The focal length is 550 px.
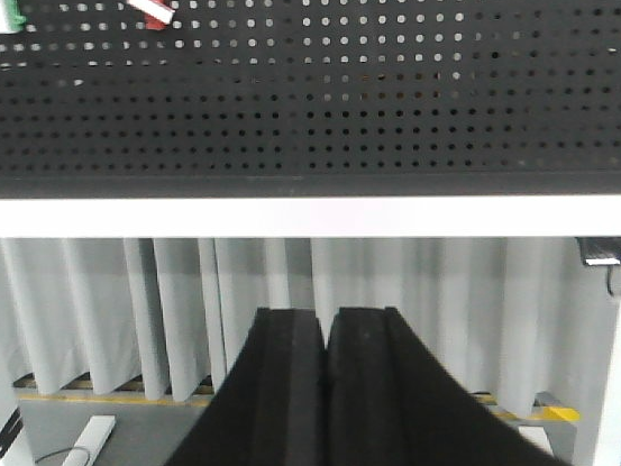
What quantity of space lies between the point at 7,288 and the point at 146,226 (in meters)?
1.17

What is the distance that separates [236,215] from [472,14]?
0.27m

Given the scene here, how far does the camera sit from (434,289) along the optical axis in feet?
4.42

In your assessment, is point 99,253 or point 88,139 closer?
point 88,139

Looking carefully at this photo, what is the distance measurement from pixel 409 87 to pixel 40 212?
1.202ft

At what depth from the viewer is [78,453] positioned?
1.38 m

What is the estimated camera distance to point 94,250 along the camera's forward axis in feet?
4.58

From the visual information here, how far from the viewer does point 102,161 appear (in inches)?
20.99

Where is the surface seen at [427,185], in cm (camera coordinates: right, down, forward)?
(11.0, -4.4, 51.9)

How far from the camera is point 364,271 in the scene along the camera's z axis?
1.36 meters

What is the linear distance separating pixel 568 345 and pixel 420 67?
3.751 feet

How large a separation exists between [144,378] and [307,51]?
1250mm

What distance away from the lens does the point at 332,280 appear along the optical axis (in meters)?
1.33

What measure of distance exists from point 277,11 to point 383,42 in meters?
0.09

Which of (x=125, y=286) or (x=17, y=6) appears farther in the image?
(x=125, y=286)

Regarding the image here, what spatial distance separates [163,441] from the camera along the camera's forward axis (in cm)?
142.8

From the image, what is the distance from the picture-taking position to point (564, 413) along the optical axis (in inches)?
56.91

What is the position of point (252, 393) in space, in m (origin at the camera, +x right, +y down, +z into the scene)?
(-0.009, 0.025, 0.088)

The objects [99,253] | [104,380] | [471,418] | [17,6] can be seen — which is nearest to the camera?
[471,418]

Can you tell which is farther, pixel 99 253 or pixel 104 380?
pixel 104 380

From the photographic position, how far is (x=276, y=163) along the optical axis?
52.0 cm

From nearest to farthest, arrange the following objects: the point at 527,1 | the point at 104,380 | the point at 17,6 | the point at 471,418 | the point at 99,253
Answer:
1. the point at 471,418
2. the point at 527,1
3. the point at 17,6
4. the point at 99,253
5. the point at 104,380

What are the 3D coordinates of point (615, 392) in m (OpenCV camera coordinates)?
(0.470, 0.245, 0.865)
